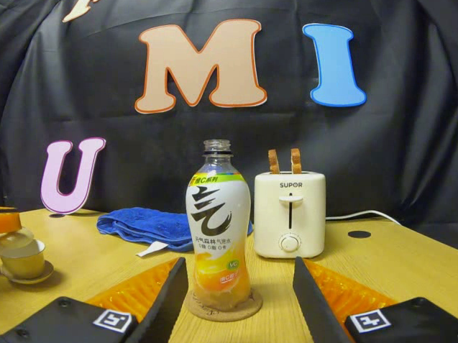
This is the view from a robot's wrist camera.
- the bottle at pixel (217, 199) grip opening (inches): 2
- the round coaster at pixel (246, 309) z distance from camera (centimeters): 22
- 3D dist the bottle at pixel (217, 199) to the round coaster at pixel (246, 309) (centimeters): 16
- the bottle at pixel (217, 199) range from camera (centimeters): 20
